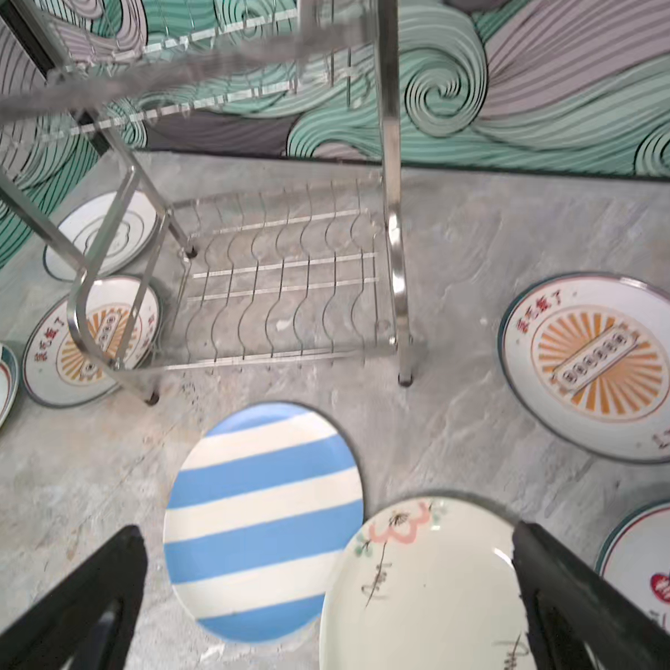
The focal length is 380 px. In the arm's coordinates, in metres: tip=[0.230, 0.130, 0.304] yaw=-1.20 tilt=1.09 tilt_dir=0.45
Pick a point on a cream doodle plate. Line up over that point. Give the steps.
Cream doodle plate: pixel (425, 579)
Where the gripper would land: (372, 593)
Error right in the image ≈ 0.045 m
Error up in the image ≈ 0.009 m
Image right, in the arm's axes = (cos(yaw), sin(yaw)) = (cos(-1.20), sin(-1.20)) = (0.362, -0.932)
Image up, in the arm's axes = (-sin(yaw), cos(yaw)) = (0.932, 0.362)
Move = error right * image right + error up * image up = 0.045 * (0.362, -0.932) + 0.009 * (0.932, 0.362) = (0.025, -0.039) m
New position = tip + move = (0.230, 0.130) + (0.025, -0.039) = (0.255, 0.091) m
Length of the move = sqrt(0.025^2 + (-0.039)^2) = 0.046 m
Already lined up (within 0.02 m)? 0.046 >= 0.02, so no
